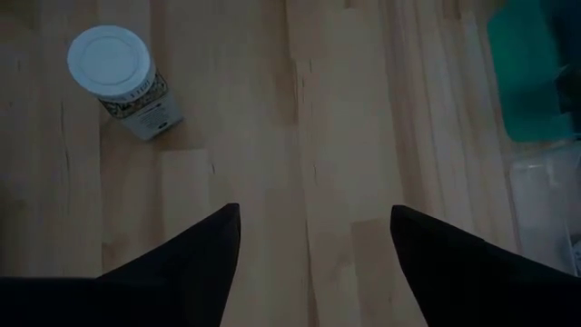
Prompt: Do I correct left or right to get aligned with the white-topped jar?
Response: left

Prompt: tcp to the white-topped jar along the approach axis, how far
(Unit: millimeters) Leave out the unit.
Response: 86

